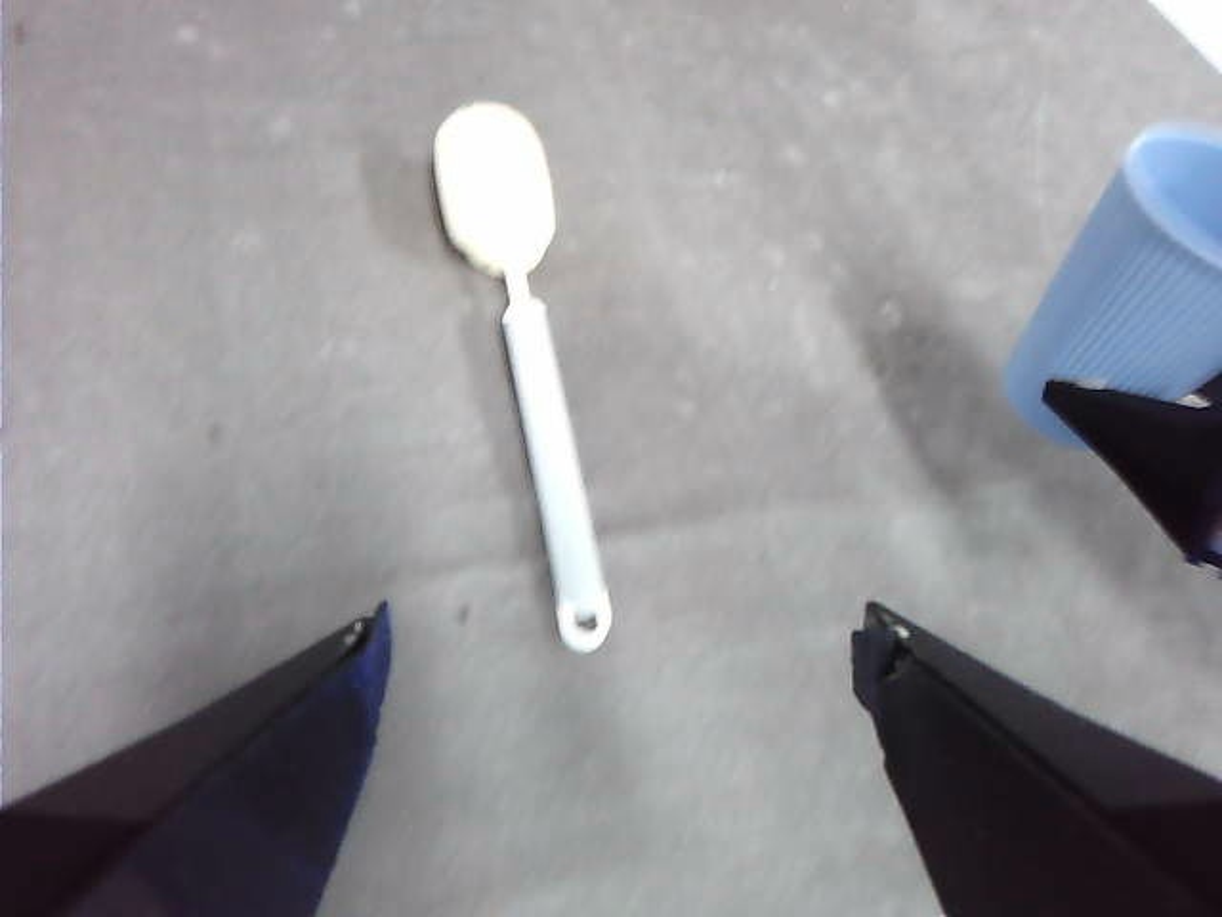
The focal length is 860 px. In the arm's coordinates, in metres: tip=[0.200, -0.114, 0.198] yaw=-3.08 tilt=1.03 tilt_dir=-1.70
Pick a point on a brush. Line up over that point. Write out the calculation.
Brush: at (545, 440)
Going straight down, the gripper lands at: (453, 889)
Error right in the image: about 0.017 m
Error up in the image: about 0.170 m
Image right, in the arm's axes = (cos(yaw), sin(yaw)) = (cos(-3.08), sin(-3.08)) = (-0.998, -0.062)
Image up, in the arm's axes = (-sin(yaw), cos(yaw)) = (0.062, -0.998)
Move = error right * image right + error up * image up = 0.017 * (-0.998, -0.062) + 0.170 * (0.062, -0.998) = (-0.006, -0.171) m
Target = tip + move = (0.200, -0.114) + (-0.006, -0.171) = (0.194, -0.285) m
Distance to move = sqrt((-0.006)^2 + (-0.171)^2) = 0.171 m
Lined up to begin with (within 0.02 m)? 0.171 >= 0.02, so no
